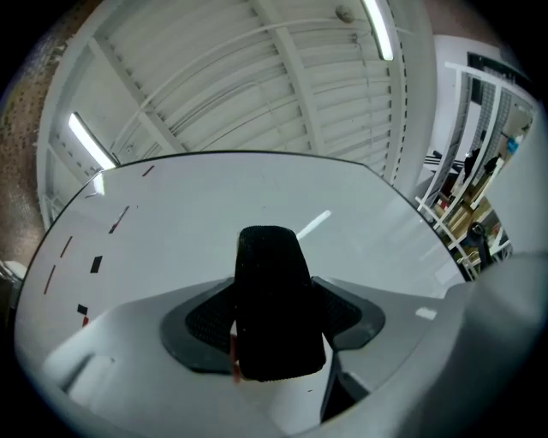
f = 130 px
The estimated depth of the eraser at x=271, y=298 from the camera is 9.4 centimeters.
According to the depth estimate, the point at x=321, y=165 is 39.9 centimeters from the camera.
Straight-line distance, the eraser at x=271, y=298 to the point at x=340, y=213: 20.0 centimeters.
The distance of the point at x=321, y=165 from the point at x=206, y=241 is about 40.3 centimeters.
